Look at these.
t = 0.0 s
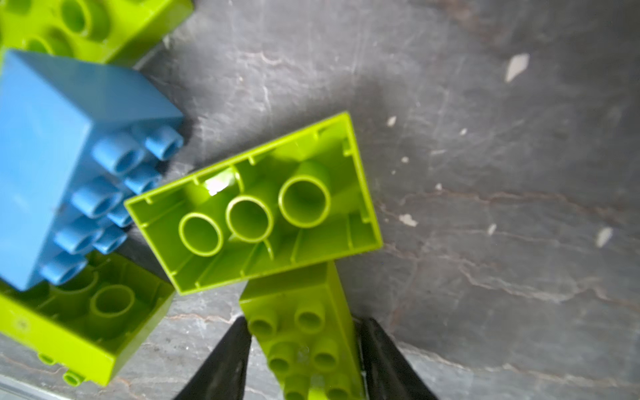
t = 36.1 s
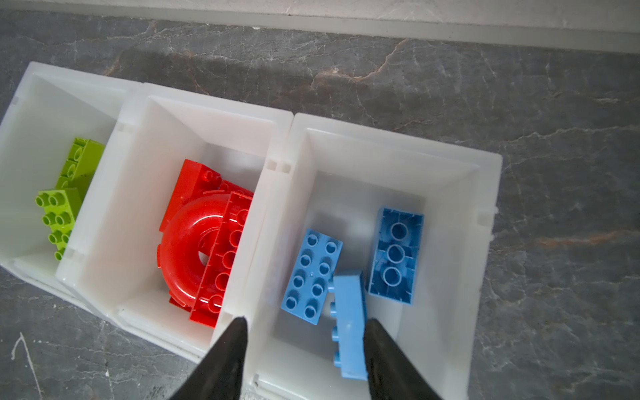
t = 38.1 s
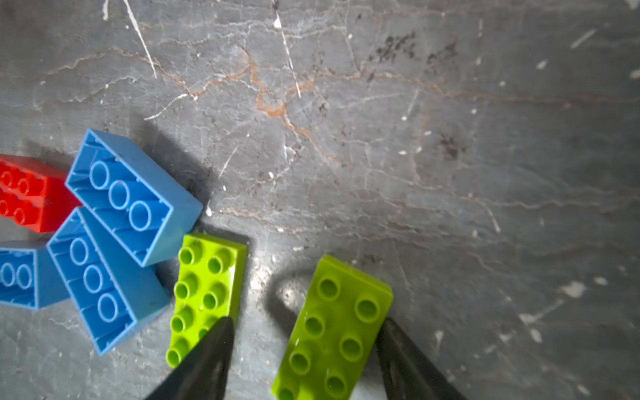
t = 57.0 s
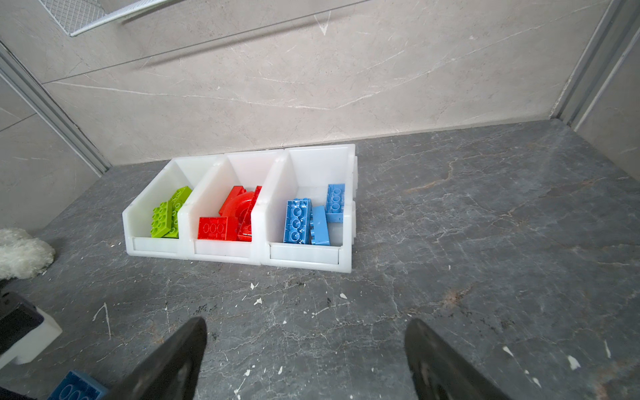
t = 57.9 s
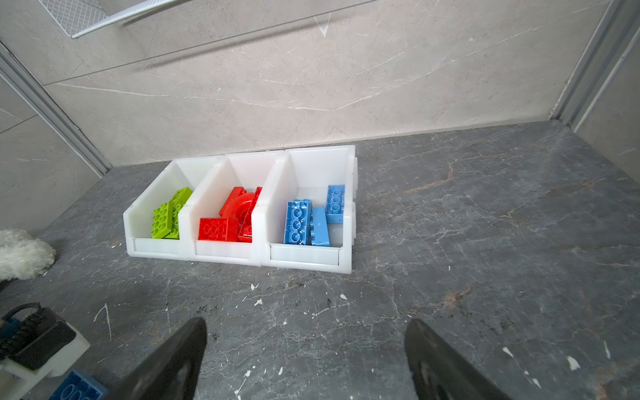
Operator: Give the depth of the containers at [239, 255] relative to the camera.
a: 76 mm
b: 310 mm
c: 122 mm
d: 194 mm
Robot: b
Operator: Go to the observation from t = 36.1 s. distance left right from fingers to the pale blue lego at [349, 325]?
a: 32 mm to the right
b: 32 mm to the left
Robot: a
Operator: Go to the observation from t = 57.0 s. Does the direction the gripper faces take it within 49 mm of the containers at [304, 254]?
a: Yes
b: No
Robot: b
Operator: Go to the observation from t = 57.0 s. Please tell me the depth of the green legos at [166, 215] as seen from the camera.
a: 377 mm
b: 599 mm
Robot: a
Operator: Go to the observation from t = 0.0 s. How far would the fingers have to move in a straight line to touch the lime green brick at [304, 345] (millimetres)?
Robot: 20 mm
